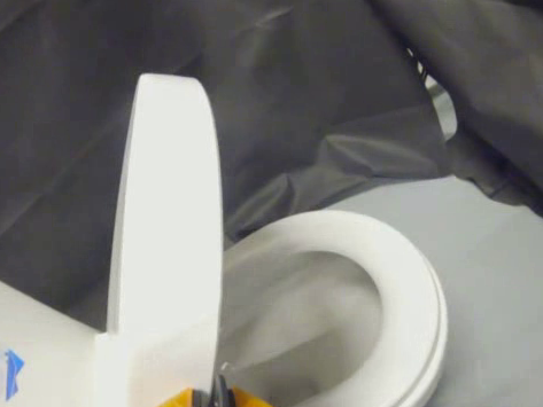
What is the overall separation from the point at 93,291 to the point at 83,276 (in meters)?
0.088

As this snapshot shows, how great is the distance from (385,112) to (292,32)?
374mm

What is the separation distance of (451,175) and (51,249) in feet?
4.040

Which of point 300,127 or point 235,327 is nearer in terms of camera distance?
point 235,327

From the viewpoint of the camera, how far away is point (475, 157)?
97.3cm

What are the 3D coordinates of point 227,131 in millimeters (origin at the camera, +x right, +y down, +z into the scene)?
(-117, -236, 1024)

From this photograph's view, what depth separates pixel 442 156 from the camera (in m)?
1.070

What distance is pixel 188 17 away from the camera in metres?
0.807

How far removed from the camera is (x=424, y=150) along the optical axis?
1.082 m

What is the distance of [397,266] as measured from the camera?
0.379 m

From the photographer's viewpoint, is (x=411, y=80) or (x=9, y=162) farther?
(x=411, y=80)

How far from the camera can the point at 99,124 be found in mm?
848

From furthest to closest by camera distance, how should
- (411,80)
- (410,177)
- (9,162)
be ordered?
(410,177) → (411,80) → (9,162)

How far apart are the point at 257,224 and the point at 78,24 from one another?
2.850 ft

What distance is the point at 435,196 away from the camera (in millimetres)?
990

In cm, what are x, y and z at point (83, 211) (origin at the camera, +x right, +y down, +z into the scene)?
(-52.3, 1.5, 94.3)

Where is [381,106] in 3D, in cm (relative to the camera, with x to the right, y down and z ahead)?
(32.8, -33.0, 101.5)

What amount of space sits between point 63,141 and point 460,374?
1080mm

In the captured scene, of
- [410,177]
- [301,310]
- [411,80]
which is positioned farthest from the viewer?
[410,177]

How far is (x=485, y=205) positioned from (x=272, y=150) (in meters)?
0.640

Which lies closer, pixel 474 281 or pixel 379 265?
pixel 379 265

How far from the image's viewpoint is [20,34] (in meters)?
0.614

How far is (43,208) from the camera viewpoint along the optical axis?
86.9cm
